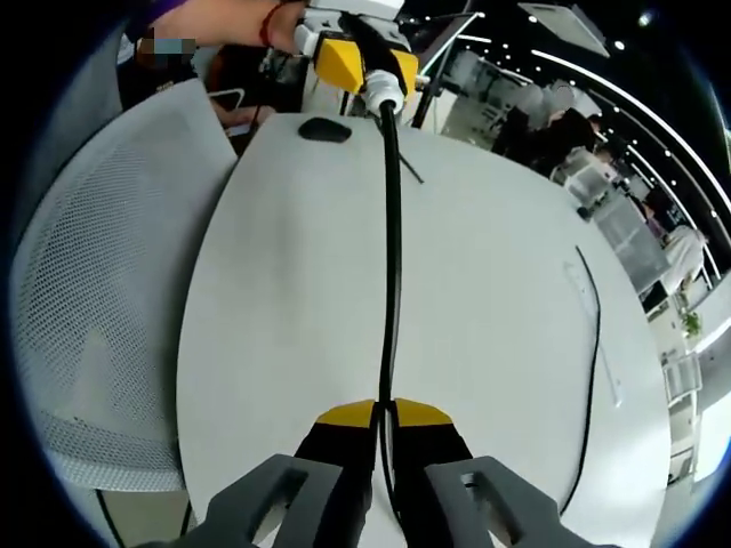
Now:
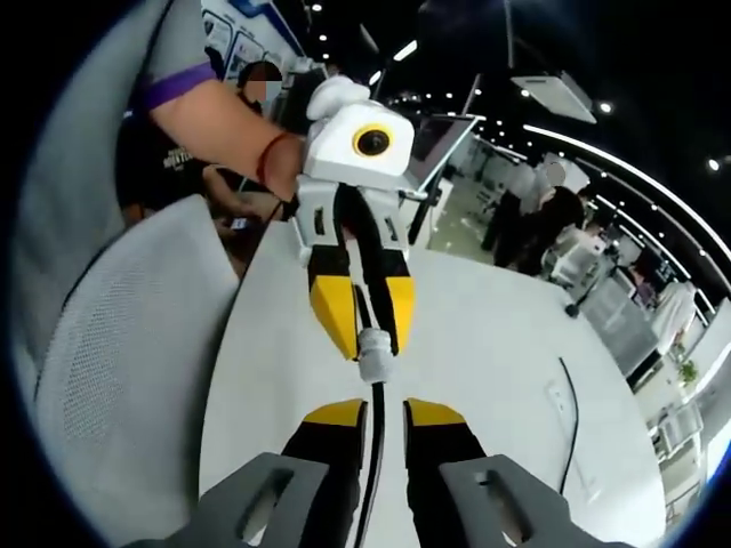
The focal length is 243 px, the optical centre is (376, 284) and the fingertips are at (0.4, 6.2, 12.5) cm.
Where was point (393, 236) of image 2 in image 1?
[392, 37]
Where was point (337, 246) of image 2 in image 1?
[343, 33]
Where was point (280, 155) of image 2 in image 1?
[284, 12]
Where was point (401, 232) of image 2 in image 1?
[400, 37]
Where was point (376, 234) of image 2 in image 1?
[378, 35]
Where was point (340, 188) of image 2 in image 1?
[344, 15]
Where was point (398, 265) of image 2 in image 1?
[401, 48]
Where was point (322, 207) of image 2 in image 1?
[328, 20]
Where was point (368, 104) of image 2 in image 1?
out of view
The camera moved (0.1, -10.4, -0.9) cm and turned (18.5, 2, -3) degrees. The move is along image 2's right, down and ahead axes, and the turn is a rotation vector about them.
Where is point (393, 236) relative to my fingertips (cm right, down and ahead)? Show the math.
Same point in image 1: (392, 37)
Lens distortion: too large to triangulate
Depth ≈ 17.5 cm
Right of the camera = (x - centre x) * depth / focal length = (393 - 376) * 17.5 / 243 = 1.2 cm
Down from the camera = (y - centre y) * depth / focal length = (236 - 284) * 17.5 / 243 = -3.5 cm
Offset = (right, down, depth) - fingertips = (1.2, -3.5, 17.5) - (0.4, 6.2, 12.5) = (0.8, -9.7, 5.0) cm
Between the fingers? no
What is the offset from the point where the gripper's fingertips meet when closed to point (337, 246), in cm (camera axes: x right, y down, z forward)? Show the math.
Same point in image 1: (343, 33)
Lens distortion: too large to triangulate
Depth ≈ 15.3 cm
Right of the camera = (x - centre x) * depth / focal length = (337 - 376) * 15.3 / 243 = -2.5 cm
Down from the camera = (y - centre y) * depth / focal length = (246 - 284) * 15.3 / 243 = -2.4 cm
Offset = (right, down, depth) - fingertips = (-2.5, -2.4, 15.3) - (0.4, 6.2, 12.5) = (-2.9, -8.6, 2.8) cm
Between the fingers? no
